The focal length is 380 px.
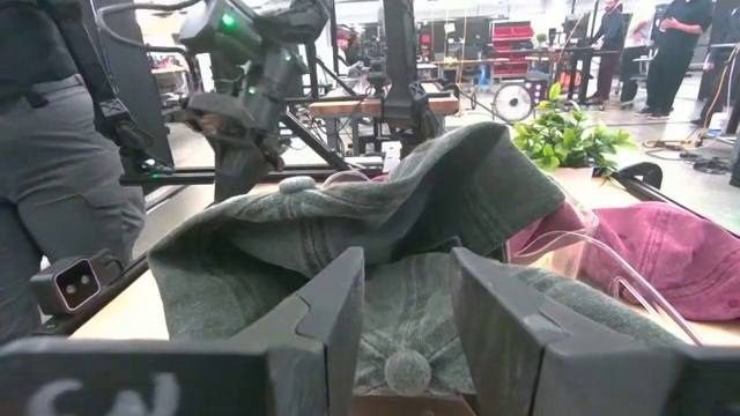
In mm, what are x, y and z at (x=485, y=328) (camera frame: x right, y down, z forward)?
(24, 26, 80)

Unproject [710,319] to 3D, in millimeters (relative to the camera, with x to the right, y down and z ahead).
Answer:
(316, 103, 345)

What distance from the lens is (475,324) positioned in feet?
0.28

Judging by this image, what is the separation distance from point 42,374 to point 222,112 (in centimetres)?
36.3

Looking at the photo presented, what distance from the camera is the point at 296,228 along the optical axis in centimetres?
16.9

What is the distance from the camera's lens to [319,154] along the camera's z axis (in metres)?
0.79

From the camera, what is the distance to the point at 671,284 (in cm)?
36.2

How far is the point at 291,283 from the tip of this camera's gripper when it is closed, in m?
0.09

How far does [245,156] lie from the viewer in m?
0.42

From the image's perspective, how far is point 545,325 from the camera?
63 mm

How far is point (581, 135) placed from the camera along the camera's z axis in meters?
0.55

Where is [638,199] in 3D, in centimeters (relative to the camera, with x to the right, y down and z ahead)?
(44.5, -1.6, 61.6)

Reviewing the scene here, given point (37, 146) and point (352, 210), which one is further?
point (37, 146)

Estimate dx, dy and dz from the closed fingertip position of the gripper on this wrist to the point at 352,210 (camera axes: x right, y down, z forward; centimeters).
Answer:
(-1.8, -1.8, 4.8)

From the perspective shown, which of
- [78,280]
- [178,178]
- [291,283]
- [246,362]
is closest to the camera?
[246,362]

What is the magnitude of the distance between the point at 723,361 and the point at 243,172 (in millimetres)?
427

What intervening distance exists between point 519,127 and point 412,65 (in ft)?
0.70

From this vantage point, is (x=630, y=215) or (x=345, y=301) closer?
(x=345, y=301)

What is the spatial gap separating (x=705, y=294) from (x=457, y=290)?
39.4 cm

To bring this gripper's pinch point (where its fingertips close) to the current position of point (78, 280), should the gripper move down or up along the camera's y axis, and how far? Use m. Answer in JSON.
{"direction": "down", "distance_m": 0.057}

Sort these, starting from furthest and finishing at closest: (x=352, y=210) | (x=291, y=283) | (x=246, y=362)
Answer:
(x=291, y=283) → (x=352, y=210) → (x=246, y=362)

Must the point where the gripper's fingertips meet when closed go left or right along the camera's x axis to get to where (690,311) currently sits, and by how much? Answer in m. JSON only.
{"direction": "right", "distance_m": 0.291}

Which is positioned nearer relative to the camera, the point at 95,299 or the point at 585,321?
the point at 585,321

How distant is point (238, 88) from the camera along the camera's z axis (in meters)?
0.44

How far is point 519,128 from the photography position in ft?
1.92

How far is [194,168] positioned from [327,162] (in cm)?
35.2

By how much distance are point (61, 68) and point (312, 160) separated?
1.642 ft
